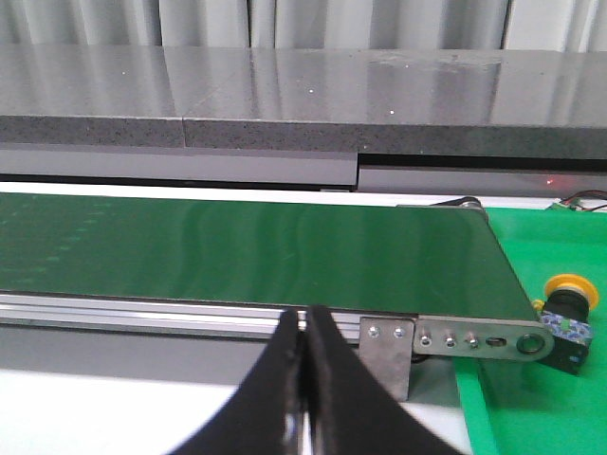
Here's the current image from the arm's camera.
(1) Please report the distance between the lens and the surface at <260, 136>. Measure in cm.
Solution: Around 58.1 cm.
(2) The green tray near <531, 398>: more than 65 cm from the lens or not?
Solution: no
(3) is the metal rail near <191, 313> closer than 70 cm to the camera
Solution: yes
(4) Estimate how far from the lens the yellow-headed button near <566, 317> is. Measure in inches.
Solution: Close to 13.6 in.
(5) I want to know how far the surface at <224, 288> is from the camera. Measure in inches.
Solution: It's 12.4 in away.
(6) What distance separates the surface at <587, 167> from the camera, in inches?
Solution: I'd say 22.9 in.
